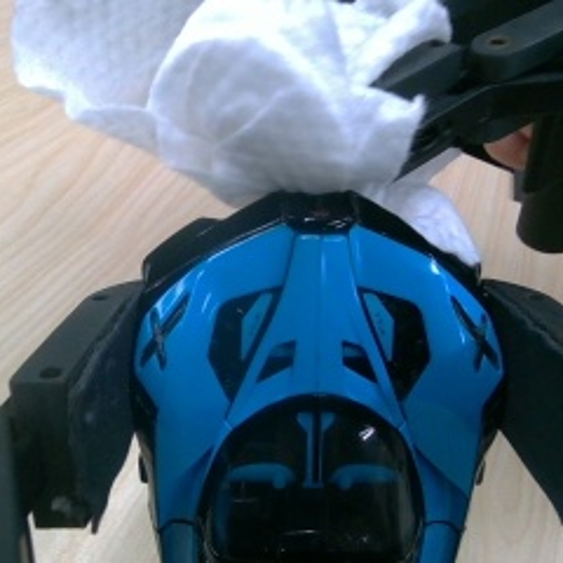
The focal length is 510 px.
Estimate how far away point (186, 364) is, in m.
0.079
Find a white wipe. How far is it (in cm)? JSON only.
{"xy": [224, 83], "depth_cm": 8.7}
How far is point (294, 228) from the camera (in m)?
0.078
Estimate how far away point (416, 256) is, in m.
0.078
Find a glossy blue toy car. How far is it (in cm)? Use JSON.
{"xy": [315, 381], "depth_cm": 7.6}
